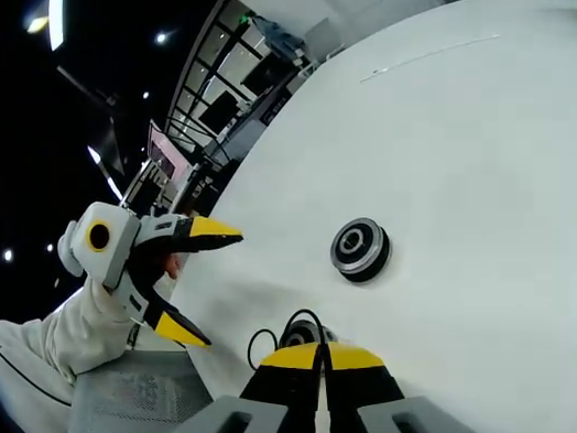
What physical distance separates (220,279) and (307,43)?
2.396 m

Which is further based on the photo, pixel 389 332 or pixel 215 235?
pixel 215 235

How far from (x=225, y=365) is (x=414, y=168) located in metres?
0.276

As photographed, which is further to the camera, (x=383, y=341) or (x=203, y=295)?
(x=203, y=295)

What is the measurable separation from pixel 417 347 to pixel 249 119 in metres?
2.246

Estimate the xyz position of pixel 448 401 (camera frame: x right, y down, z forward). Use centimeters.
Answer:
(7.3, 8.8, 6.4)

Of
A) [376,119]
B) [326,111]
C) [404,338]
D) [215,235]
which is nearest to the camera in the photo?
[404,338]

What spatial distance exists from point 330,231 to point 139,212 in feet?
12.686

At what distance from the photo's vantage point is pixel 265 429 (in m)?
0.040

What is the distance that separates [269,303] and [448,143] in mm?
222

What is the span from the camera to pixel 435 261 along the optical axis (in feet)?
0.383

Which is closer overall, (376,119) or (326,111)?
(376,119)

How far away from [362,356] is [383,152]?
196 mm

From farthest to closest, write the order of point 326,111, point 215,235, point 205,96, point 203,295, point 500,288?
point 205,96
point 326,111
point 203,295
point 215,235
point 500,288

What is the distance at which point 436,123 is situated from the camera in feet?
0.586

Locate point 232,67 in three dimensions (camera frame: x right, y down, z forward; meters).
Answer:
(-1.030, -2.573, 3.374)

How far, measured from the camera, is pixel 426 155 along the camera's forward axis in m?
0.168

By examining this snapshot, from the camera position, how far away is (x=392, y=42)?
452 millimetres

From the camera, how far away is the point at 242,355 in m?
0.204

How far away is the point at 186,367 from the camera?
277 mm

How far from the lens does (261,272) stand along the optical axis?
26.3 centimetres

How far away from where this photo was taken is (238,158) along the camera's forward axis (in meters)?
2.605

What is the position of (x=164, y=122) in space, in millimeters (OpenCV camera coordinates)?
(-2864, -2149, 4483)
